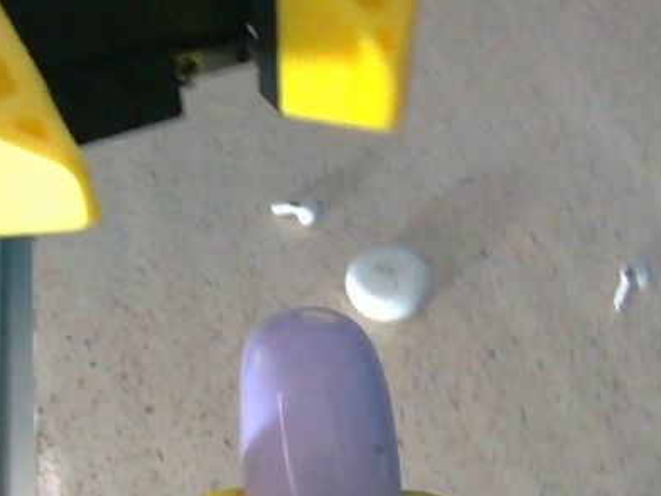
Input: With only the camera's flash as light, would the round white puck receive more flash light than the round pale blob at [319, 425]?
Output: No.
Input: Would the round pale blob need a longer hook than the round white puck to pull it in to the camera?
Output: No.
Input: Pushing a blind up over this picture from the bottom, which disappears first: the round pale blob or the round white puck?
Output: The round pale blob.
